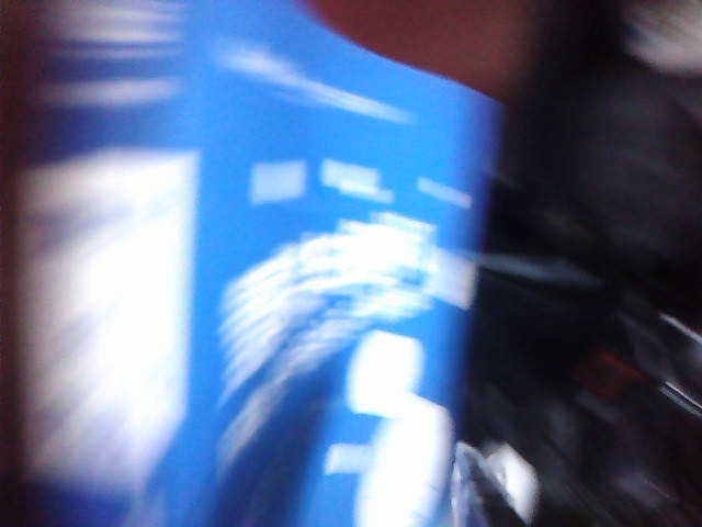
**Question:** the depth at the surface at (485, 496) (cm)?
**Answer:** ~8.1 cm

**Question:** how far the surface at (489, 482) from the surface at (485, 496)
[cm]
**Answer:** ~0.3 cm

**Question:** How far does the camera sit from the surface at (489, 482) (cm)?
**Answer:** ~8.4 cm

